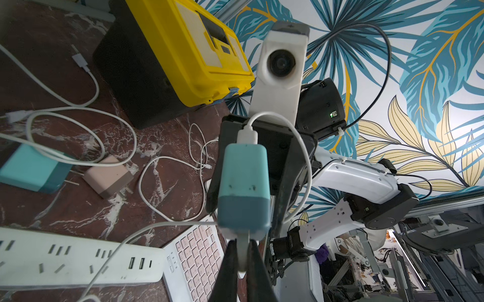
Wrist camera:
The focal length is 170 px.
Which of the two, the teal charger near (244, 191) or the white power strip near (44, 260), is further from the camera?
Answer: The white power strip is the more distant one.
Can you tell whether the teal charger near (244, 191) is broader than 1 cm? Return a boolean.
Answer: True
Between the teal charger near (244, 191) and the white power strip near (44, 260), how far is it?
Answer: Roughly 8.8 in.
